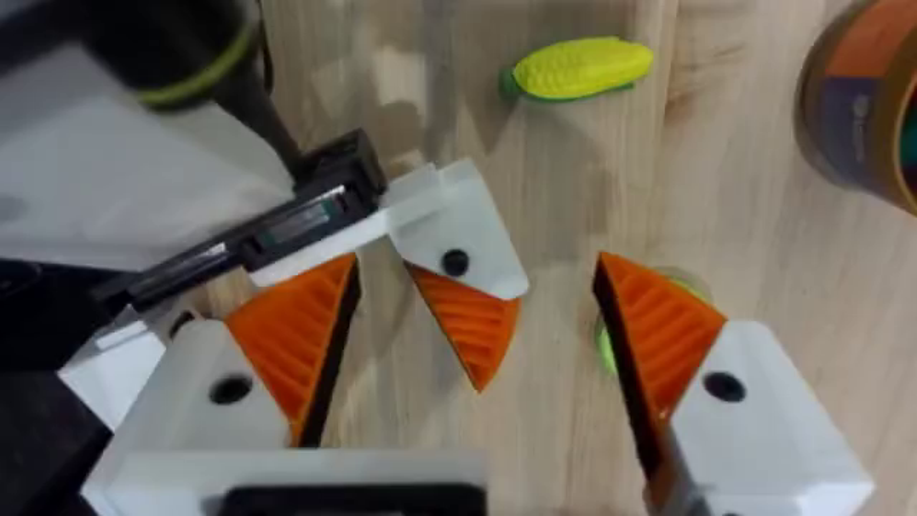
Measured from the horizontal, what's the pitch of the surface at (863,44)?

around 86°

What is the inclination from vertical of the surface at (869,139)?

around 5°

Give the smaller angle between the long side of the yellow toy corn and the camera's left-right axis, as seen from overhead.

around 6°

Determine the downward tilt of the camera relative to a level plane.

around 66°

